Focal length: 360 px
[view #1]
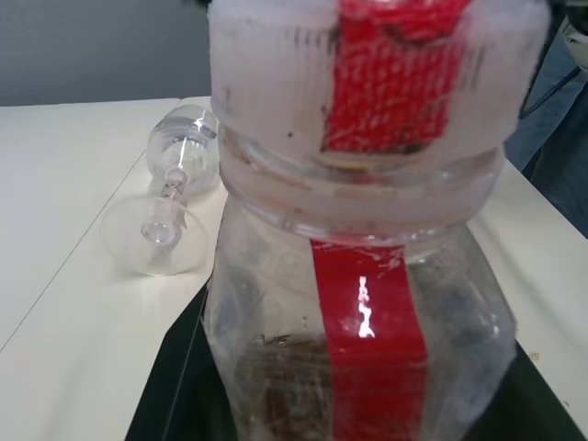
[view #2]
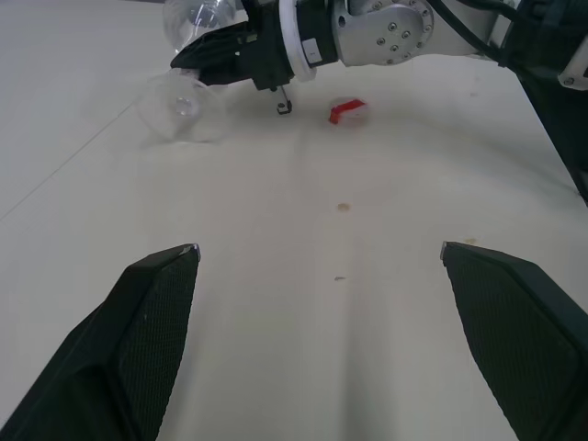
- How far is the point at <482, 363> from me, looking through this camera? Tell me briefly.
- Somewhere near 3.2 inches.
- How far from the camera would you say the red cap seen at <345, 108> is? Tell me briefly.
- Estimated at 14.2 inches.
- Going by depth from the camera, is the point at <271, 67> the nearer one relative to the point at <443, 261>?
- No.
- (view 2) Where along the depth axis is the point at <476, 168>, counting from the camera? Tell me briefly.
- Depth: 12.6 inches.
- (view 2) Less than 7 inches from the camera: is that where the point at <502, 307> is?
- Yes.
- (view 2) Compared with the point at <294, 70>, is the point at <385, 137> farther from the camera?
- Yes.
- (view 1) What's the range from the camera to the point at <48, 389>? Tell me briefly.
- Close to 8.4 inches.
